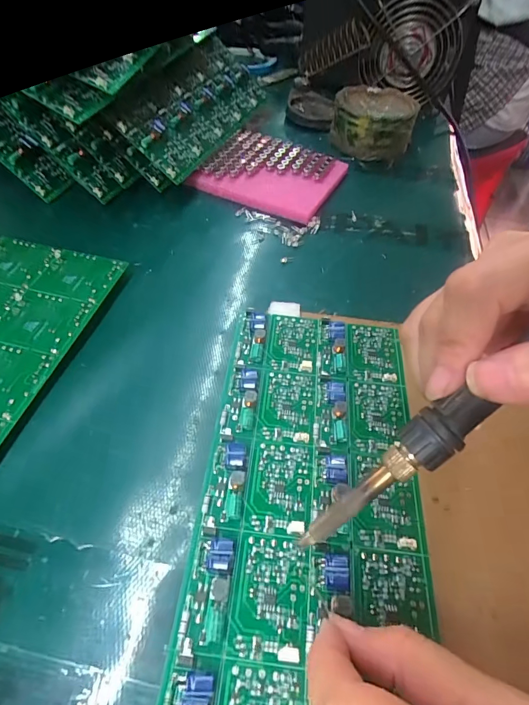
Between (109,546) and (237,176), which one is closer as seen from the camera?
(109,546)

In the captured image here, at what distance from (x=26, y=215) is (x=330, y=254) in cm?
28.4

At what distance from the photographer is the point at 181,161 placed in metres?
0.335

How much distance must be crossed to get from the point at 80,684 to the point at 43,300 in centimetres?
21.2

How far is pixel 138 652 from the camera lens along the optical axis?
0.155m

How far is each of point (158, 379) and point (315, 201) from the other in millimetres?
220

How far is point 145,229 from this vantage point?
0.317 metres

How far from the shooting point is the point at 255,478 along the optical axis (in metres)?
0.188

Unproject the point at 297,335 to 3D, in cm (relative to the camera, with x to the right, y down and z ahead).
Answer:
(2.2, -1.1, 24.7)

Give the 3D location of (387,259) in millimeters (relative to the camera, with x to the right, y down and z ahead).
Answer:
(104, -78, 315)

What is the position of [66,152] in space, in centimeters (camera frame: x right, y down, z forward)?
(-16.5, -16.6, 31.1)

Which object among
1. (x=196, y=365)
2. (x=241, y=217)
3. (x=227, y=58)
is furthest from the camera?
(x=227, y=58)

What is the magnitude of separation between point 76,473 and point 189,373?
83mm

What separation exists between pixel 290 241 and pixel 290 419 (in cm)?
17.4

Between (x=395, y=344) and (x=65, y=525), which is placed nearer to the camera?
(x=65, y=525)

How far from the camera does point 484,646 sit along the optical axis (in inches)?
6.32

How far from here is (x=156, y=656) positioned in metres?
0.154

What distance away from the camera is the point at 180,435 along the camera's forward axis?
0.214 m

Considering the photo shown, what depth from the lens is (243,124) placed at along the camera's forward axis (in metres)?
0.398

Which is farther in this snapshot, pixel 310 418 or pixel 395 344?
pixel 395 344

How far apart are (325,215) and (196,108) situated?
0.161 m

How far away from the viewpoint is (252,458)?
0.194 metres

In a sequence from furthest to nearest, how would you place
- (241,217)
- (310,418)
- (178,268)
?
1. (241,217)
2. (178,268)
3. (310,418)
